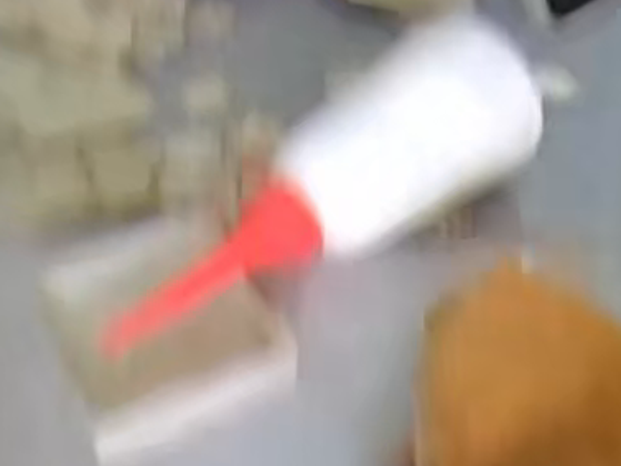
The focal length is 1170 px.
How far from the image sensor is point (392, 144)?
425mm

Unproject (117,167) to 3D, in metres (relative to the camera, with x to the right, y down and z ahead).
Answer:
(-0.077, -0.026, 0.468)

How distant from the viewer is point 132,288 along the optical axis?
0.403 m

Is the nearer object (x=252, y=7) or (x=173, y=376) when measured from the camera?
(x=173, y=376)

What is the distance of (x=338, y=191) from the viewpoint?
41.3 cm

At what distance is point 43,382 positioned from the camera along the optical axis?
0.373 meters

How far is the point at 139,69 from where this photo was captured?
1.738 ft

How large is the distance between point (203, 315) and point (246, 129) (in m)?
0.132

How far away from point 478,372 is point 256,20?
0.280 metres

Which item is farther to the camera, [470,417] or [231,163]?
[231,163]

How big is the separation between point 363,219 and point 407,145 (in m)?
0.034

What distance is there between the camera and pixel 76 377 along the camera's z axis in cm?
37.5

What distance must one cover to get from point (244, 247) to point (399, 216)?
5.7 centimetres

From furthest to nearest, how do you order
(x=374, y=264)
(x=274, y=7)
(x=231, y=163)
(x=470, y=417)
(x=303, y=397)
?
(x=274, y=7) > (x=231, y=163) > (x=374, y=264) > (x=303, y=397) > (x=470, y=417)

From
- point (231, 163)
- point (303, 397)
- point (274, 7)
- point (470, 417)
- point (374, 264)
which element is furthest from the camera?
point (274, 7)

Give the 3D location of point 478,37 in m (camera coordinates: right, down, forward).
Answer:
(0.064, -0.074, 0.441)

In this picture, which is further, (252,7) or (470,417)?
(252,7)

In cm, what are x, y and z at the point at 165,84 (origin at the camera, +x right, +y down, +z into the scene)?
(-6.4, -6.6, 51.7)

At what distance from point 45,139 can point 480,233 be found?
0.184 metres

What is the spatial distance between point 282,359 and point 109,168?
5.27 inches

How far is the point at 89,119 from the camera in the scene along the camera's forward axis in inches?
19.77

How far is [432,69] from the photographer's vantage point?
432 mm

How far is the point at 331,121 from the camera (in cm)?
42.0
